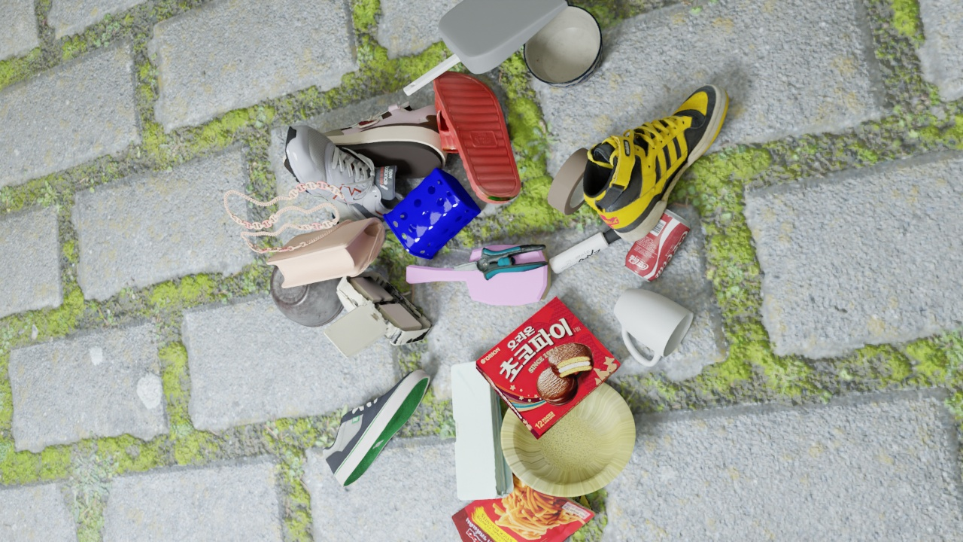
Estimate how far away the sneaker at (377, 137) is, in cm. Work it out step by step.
Edges: (323, 134), (439, 133)
Real size across the line of sight ≈ 18.9 cm
Size in pixels = √((439 - 323)² + (134 - 133)²) = 116 px
Focal length ≈ 690 px
Depth = focal length × real size / size in pixels = 690 × 18.9 / 116 = 112.4 cm
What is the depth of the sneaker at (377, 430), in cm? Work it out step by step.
Edges: (421, 369), (333, 475)
Real size across the line of sight ≈ 21.8 cm
Size in pixels = √((421 - 333)² + (475 - 369)²) = 138 px
Depth = focal length × real size / size in pixels = 690 × 21.8 / 138 = 109.0 cm
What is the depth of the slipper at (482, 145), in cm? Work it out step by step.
Edges: (457, 72), (491, 203)
Real size across the line of sight ≈ 20.5 cm
Size in pixels = √((491 - 457)² + (203 - 72)²) = 135 px
Depth = focal length × real size / size in pixels = 690 × 20.5 / 135 = 104.8 cm
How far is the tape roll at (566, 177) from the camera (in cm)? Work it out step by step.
Edges: (576, 150), (570, 214)
Real size across the line of sight ≈ 9.1 cm
Size in pixels = √((576 - 570)² + (214 - 150)²) = 64 px
Depth = focal length × real size / size in pixels = 690 × 9.1 / 64 = 98.1 cm
